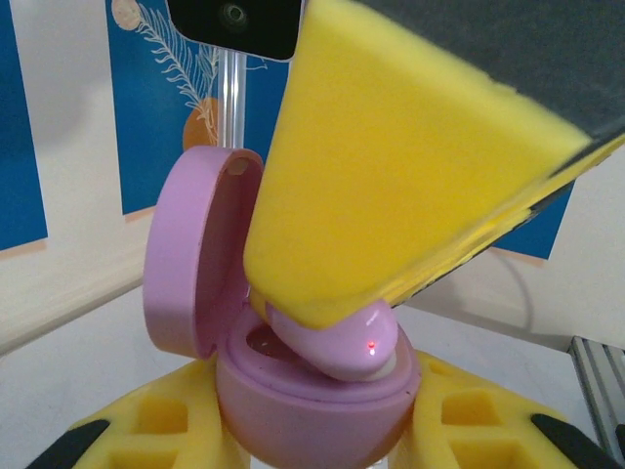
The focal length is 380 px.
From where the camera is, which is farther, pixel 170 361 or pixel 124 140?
pixel 124 140

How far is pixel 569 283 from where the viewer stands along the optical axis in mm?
647

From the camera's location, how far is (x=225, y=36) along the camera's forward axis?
11.9 cm

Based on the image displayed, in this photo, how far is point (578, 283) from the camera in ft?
2.103

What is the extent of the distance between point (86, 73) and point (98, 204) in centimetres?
19.1

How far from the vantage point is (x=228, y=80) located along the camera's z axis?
2.583 ft

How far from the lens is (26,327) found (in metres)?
0.538

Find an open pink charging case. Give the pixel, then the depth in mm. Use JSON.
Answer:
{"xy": [311, 406], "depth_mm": 58}

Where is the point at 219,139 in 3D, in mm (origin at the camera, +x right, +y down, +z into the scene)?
(-204, -201, 829)

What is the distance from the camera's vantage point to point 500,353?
0.601 metres

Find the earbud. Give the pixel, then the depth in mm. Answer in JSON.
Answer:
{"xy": [345, 345], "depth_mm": 58}

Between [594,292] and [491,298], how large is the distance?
15.9cm

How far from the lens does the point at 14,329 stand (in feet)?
1.718

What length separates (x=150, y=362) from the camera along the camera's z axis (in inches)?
19.89

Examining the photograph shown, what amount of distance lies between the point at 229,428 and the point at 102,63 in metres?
0.626

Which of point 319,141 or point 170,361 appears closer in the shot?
point 319,141

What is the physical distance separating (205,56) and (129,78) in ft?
0.622

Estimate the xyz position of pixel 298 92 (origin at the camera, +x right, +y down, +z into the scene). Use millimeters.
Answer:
(-2, -16, 43)

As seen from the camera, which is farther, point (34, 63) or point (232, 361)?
point (34, 63)
